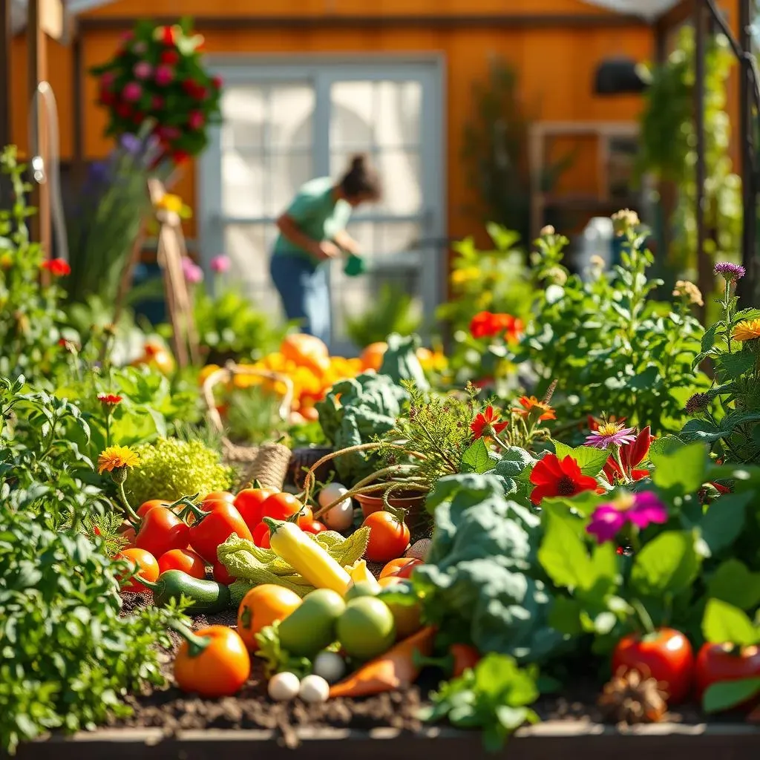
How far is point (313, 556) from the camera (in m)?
1.69
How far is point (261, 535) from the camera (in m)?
2.03
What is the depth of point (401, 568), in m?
1.78
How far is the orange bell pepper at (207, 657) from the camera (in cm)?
144.6
